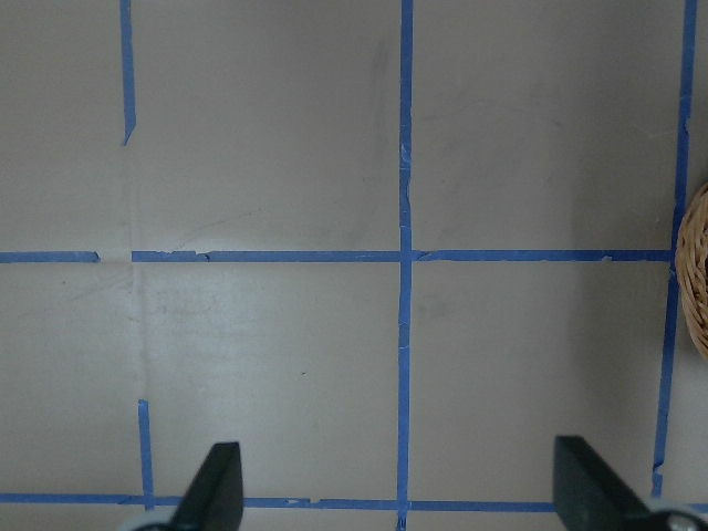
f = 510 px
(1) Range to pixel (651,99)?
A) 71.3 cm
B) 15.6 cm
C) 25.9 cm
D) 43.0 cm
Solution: D)
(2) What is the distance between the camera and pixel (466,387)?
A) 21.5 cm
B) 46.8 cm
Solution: B)
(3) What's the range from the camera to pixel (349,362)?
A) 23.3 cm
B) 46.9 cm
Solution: B)
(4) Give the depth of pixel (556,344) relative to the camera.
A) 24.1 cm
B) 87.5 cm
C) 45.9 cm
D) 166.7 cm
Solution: C)
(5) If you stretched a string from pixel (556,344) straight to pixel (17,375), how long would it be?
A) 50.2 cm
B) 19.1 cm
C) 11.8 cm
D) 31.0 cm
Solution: A)
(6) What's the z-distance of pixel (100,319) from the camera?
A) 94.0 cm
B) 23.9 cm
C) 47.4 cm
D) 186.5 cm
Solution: C)
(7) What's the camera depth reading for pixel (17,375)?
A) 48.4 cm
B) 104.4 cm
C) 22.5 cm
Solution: A)
